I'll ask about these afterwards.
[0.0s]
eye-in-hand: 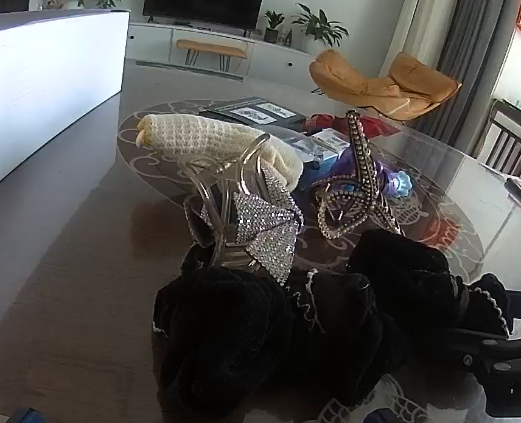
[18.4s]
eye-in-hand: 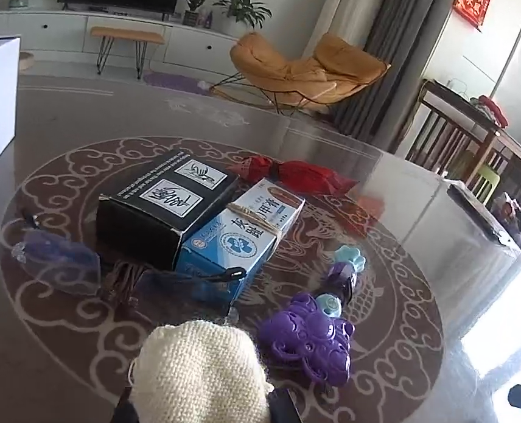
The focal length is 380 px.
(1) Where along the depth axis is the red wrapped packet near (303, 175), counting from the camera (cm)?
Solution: 33.4
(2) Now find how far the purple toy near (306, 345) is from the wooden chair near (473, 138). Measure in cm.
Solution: 224.1
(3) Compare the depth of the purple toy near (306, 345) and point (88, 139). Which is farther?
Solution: point (88, 139)
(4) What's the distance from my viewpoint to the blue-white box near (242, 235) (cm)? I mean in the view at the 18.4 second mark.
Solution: 24.6
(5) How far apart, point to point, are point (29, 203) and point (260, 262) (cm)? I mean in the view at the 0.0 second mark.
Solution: 13.8
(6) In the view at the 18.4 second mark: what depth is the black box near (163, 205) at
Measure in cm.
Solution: 22.7
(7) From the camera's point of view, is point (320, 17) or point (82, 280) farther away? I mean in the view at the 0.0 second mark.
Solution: point (320, 17)
